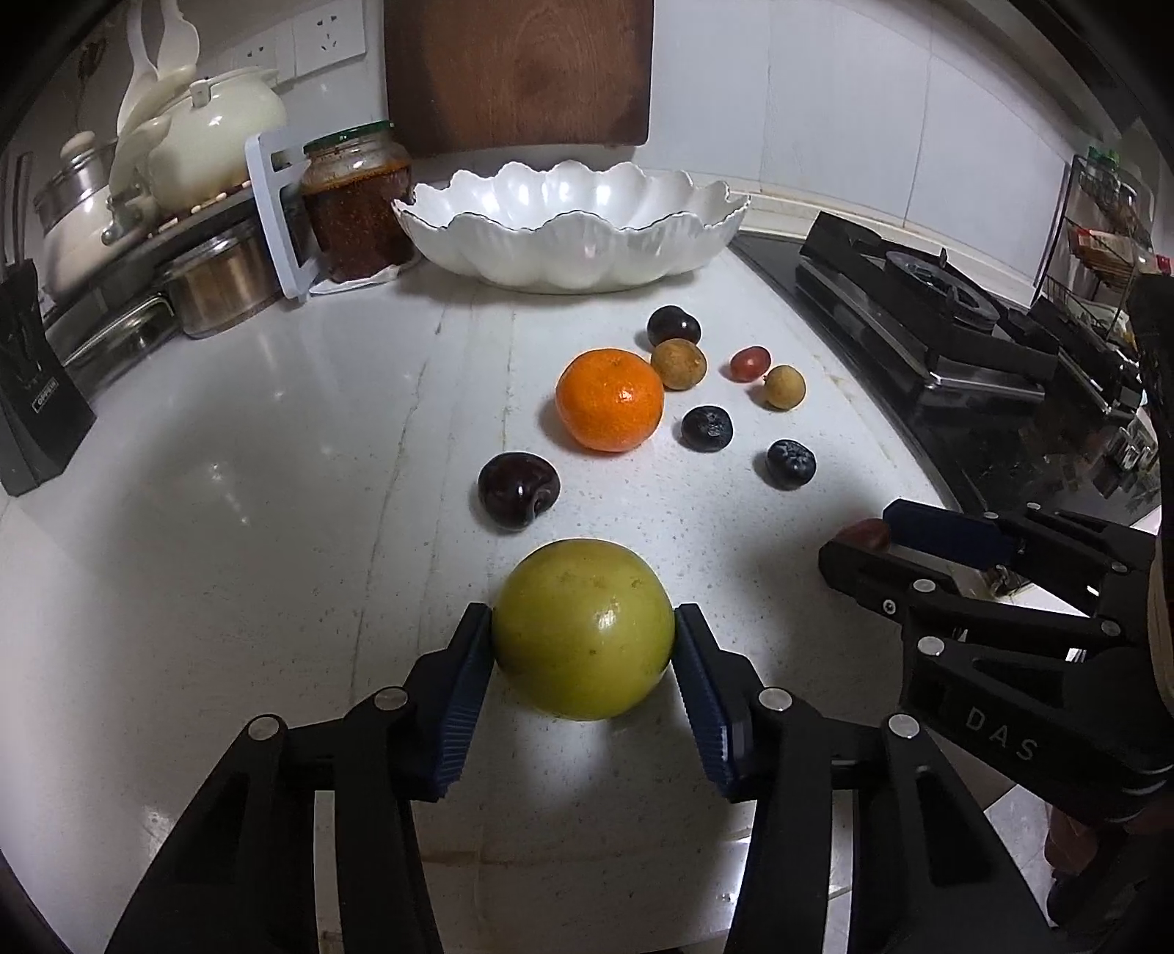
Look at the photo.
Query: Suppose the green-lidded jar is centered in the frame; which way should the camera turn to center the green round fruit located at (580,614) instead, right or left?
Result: Right.
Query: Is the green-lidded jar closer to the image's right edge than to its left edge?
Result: No.
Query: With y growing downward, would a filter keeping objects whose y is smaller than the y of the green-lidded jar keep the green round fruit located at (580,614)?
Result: No.
